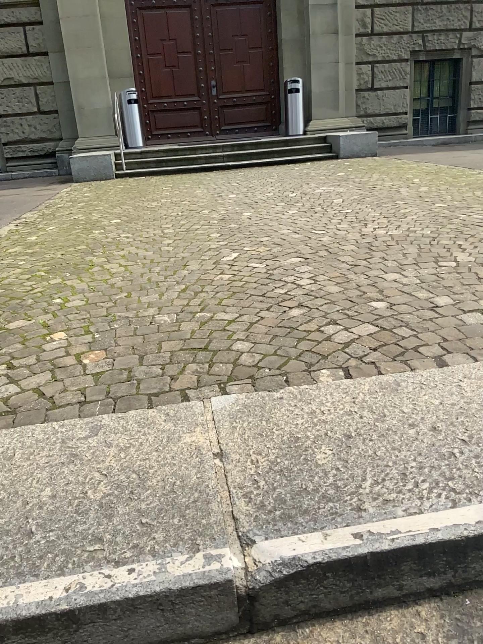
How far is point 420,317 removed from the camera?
213 cm

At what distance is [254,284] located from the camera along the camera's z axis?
106 inches

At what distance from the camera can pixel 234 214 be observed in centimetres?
453

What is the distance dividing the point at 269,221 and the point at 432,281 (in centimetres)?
179

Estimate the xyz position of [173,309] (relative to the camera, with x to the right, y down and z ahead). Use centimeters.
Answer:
(-31, -3, 245)

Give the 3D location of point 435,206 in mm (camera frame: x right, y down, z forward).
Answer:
(1488, -830, 4086)

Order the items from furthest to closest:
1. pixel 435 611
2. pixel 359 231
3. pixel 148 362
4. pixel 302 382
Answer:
pixel 359 231, pixel 148 362, pixel 302 382, pixel 435 611

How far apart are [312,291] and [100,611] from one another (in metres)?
1.76

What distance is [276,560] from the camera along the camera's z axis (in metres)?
1.05

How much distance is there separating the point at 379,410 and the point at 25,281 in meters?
2.27

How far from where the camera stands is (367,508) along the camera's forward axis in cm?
116

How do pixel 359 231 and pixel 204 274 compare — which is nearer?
pixel 204 274

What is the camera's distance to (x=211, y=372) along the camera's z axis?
6.00 ft

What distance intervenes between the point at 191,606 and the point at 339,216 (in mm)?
3377

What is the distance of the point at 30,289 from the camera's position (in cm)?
288

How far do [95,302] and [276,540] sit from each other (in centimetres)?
180

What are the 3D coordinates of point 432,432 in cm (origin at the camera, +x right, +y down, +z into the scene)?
(49, 30, 137)

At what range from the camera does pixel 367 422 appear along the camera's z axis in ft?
4.70

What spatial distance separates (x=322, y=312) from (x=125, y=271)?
4.41ft

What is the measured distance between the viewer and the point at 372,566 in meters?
1.08

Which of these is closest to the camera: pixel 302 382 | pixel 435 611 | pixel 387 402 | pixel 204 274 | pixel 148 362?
pixel 435 611
